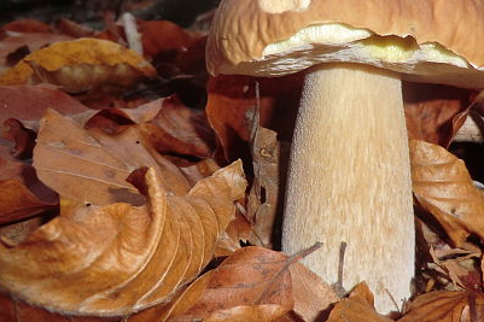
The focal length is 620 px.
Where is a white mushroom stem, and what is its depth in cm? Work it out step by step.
Position in the image: (353, 182)
Edges: (340, 64), (379, 310)
Apparent size = sqrt((379 - 340)**2 + (310 - 64)**2) = 249 px
Real size ~ 9.0 cm
Distance from the camera = focal length * real size / apparent size = 620 * 9.0 / 249 = 22.4 cm
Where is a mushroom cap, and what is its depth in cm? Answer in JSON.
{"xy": [368, 12], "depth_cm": 17.8}
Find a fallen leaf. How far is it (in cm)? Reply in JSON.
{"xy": [244, 288], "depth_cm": 19.0}
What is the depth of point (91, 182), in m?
0.208
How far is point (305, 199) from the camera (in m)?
0.225
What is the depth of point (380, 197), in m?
0.221
